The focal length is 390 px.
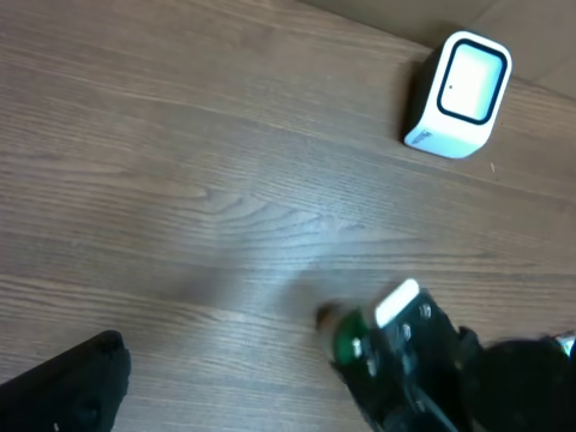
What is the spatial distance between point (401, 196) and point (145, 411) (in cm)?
36.9

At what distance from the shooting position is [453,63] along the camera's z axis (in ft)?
1.378

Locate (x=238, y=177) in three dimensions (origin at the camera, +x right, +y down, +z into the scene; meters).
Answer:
(-0.055, -0.044, 0.446)

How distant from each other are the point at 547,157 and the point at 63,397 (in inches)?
24.70

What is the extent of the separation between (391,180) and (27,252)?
1.314 ft

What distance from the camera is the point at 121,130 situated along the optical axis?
1.408 ft

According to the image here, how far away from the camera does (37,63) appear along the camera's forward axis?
42.2 centimetres

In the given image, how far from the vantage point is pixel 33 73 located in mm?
420

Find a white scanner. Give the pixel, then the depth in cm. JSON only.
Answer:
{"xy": [460, 96], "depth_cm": 42.7}

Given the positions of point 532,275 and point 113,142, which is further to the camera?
point 532,275

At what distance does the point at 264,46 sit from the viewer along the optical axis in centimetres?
46.9

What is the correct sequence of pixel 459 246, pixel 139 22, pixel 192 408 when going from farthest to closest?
pixel 459 246
pixel 139 22
pixel 192 408

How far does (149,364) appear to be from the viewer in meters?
0.408

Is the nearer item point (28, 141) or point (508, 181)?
point (28, 141)

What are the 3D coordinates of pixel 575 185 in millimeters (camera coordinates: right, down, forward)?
(421, -45, 533)

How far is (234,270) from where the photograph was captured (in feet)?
1.422

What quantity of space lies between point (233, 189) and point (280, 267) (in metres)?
0.102

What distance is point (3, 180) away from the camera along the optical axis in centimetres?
40.4
